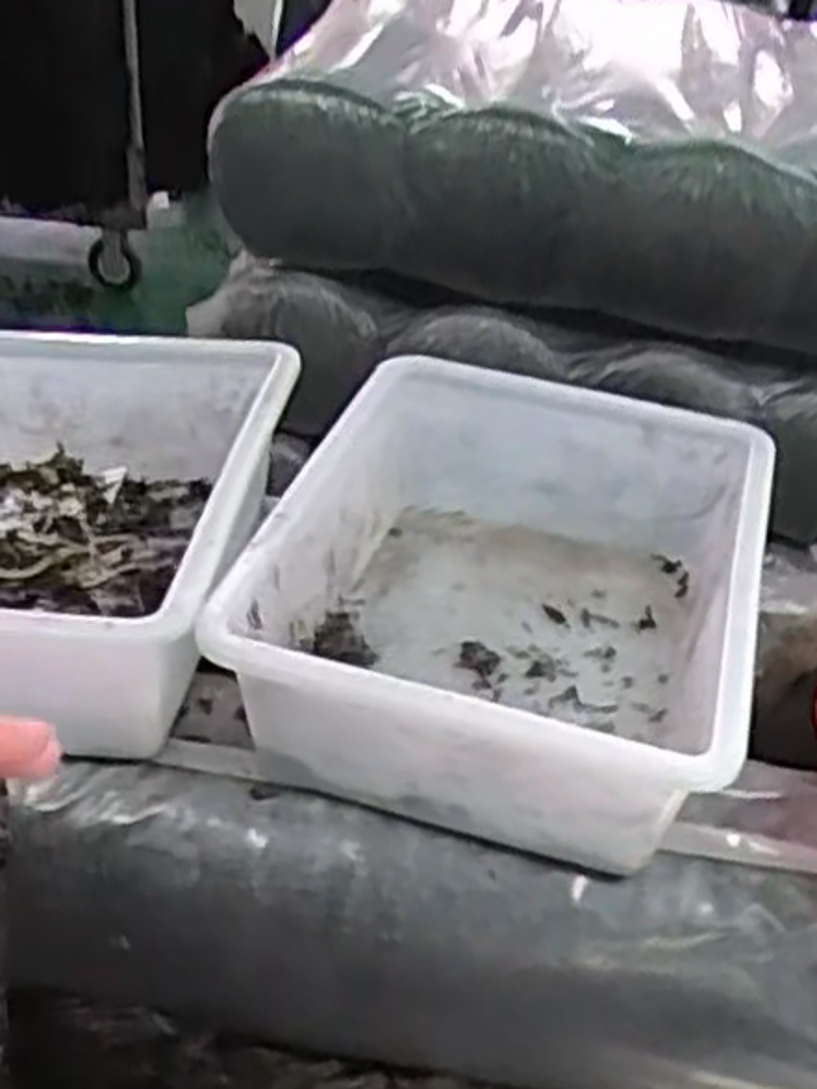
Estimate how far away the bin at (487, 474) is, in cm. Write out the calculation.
Edges: (196, 621), (748, 737)
Actual size ≈ 35.2 cm
Size in pixels = √((748 - 196)² + (737 - 621)²) = 564 px
Focal length ≈ 1250 px
Depth = focal length × actual size / size in pixels = 1250 × 35.2 / 564 = 78.0 cm
